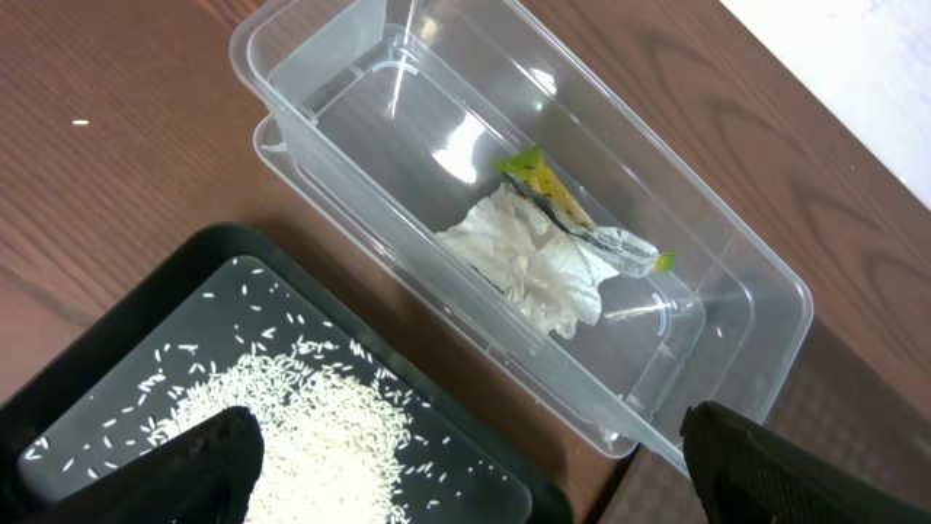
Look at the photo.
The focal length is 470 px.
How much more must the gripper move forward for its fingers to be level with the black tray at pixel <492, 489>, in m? 0.135
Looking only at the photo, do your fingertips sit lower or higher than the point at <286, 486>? higher
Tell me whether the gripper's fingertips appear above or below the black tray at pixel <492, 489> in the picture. above
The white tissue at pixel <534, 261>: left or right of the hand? right
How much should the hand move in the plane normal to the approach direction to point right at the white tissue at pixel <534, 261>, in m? right by 0.041, down by 0.057
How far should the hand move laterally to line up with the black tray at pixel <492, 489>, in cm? right by 1.6
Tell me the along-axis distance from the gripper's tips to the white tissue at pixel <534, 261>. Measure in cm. 19.6
